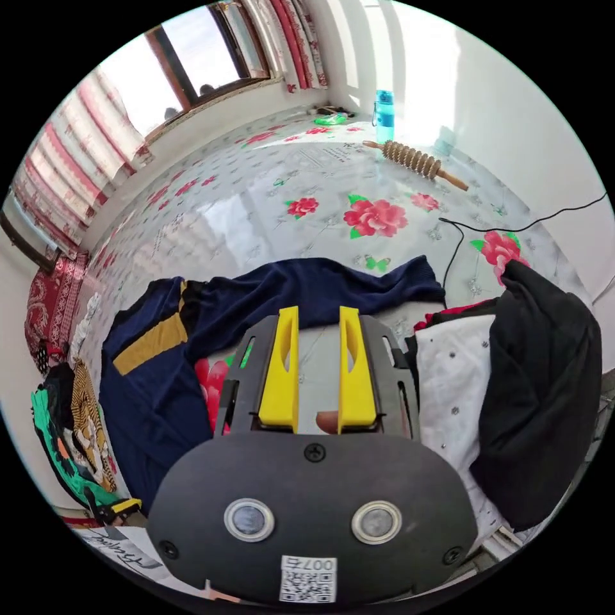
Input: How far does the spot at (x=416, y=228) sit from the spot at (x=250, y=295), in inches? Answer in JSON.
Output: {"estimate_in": 14.5}
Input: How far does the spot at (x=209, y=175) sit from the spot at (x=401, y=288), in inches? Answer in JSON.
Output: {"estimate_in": 36.6}
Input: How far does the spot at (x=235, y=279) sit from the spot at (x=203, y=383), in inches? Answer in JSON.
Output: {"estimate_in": 8.3}
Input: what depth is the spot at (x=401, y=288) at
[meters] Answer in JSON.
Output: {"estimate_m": 0.268}
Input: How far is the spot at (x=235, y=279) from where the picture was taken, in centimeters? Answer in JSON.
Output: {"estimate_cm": 34.3}
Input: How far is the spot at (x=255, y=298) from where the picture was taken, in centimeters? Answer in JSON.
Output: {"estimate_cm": 30.9}
